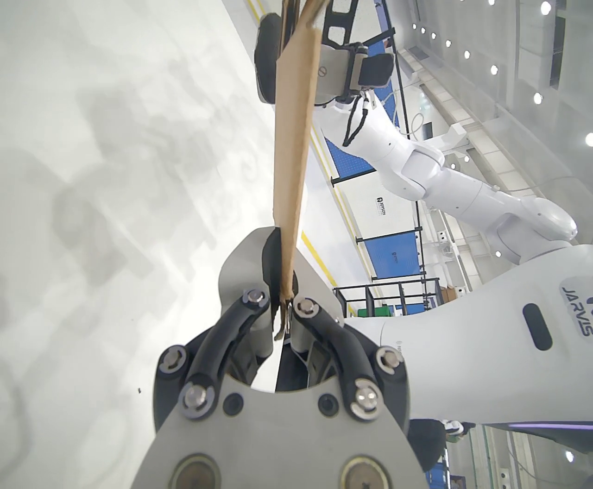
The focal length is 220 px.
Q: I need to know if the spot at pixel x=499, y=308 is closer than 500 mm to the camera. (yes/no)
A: yes
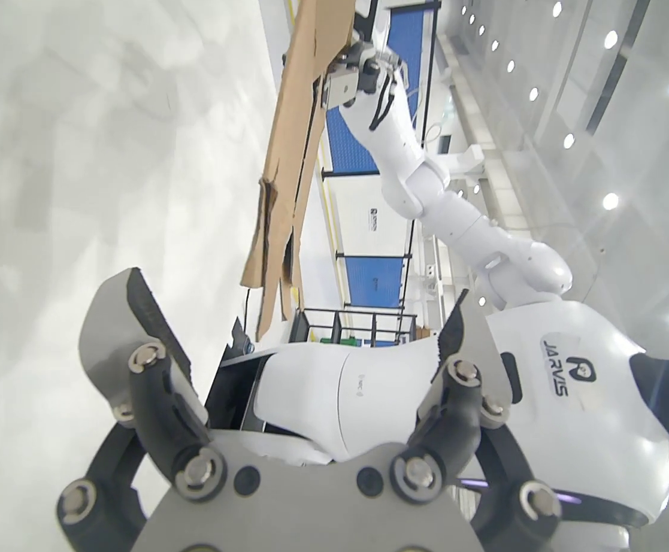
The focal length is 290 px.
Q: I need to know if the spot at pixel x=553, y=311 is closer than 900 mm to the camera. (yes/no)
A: yes
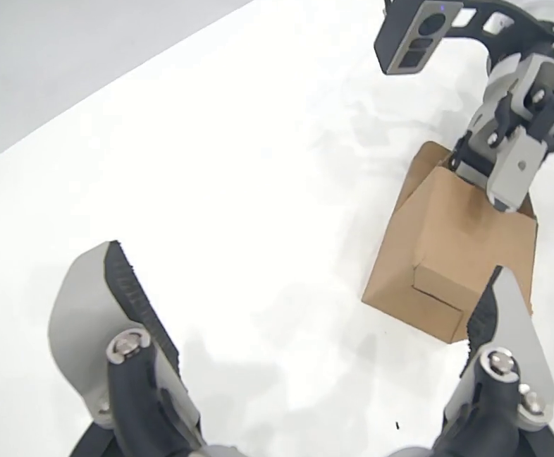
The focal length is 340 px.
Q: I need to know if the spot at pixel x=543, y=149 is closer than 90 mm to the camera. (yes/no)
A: no
